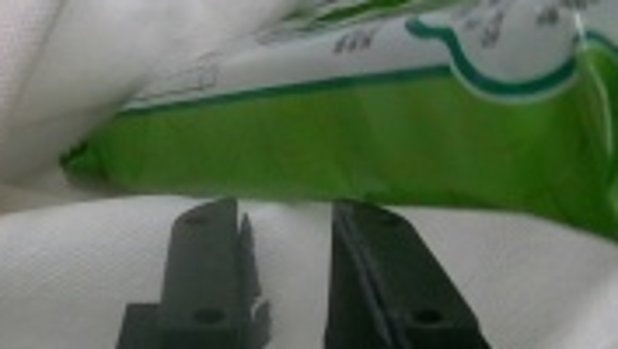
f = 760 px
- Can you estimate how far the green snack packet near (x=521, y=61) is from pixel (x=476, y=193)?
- roughly 1.4 cm
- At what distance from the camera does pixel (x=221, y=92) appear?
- Pixel (x=221, y=92) sits about 10.8 cm away.
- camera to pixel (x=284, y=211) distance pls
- Roughly 10.5 cm from the viewpoint.
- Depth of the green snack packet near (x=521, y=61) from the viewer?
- It's about 6.6 cm away.
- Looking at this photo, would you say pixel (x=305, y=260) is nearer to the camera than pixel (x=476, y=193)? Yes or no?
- no
